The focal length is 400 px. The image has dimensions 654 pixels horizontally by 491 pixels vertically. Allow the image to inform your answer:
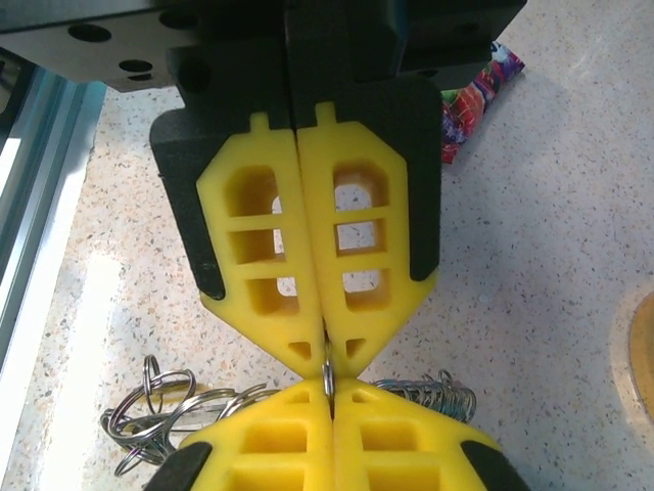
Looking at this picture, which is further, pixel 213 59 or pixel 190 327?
pixel 190 327

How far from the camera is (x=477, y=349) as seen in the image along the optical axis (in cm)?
26.8

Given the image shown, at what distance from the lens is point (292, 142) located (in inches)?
2.97

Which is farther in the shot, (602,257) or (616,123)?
(616,123)

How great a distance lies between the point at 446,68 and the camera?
0.104 m

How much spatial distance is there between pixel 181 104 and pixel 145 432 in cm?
23.2

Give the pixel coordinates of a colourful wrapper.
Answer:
[475, 86]

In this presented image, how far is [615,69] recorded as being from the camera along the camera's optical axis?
0.424 m

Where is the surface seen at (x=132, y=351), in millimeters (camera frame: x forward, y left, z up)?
(232, 114, -59)

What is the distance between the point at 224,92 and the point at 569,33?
1.665 ft

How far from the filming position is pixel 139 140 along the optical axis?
291 mm

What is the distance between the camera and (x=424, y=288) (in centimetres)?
8.7

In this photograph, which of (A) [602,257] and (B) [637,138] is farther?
(B) [637,138]

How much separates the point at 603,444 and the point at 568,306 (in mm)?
92

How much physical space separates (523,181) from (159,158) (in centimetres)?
32.9

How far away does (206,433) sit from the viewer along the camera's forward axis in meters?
0.067

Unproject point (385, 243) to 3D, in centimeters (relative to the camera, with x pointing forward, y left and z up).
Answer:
(8.4, -1.2, 0.1)

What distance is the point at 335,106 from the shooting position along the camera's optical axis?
7.3 centimetres
